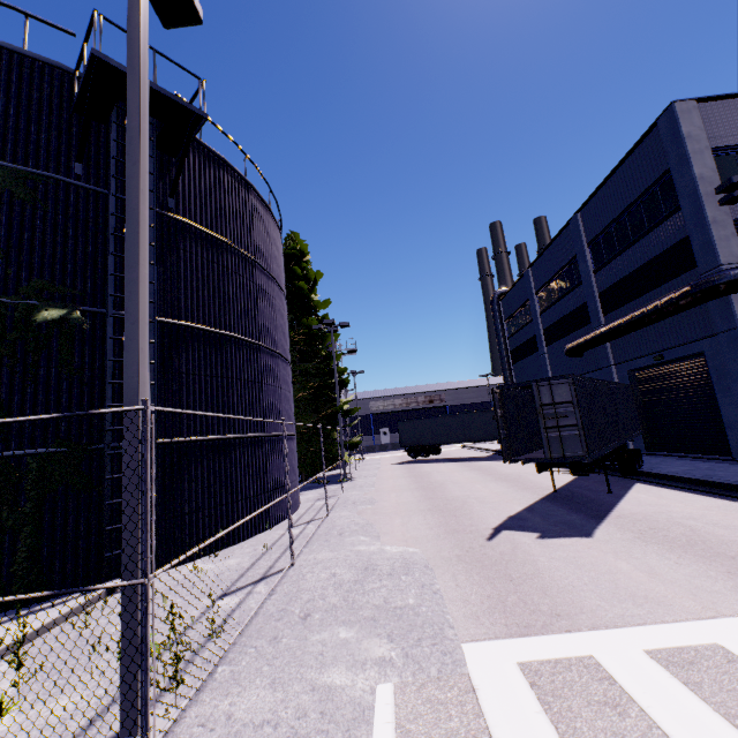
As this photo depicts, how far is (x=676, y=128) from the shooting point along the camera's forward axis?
15.7 meters

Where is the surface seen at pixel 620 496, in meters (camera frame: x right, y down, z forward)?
(7.84, 3.96, 11.48)

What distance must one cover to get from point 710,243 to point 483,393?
1859 inches

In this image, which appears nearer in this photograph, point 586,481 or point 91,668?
point 91,668

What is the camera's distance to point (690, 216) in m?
15.5

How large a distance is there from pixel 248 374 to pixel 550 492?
36.9ft

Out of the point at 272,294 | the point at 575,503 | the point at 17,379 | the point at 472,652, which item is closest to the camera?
the point at 472,652

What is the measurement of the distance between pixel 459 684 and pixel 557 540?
17.2ft

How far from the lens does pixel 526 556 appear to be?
7348mm

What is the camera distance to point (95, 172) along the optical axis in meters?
9.09

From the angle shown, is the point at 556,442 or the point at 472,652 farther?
the point at 556,442

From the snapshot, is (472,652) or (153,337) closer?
(472,652)

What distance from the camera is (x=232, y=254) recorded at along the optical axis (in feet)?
39.6

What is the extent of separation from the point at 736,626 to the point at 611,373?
66.5 feet

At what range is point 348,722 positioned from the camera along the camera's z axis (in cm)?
349

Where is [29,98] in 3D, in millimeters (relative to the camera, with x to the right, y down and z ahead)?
(-7844, -6246, 8523)

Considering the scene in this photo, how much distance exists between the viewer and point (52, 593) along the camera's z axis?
3.30m

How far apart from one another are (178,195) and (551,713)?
1305 centimetres

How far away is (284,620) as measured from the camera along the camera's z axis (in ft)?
18.0

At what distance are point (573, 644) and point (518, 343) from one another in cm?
3421

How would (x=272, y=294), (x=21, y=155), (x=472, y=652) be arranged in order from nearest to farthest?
(x=472, y=652)
(x=21, y=155)
(x=272, y=294)

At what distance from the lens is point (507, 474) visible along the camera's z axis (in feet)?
61.4

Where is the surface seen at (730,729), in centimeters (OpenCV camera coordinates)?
(298, 298, 305)
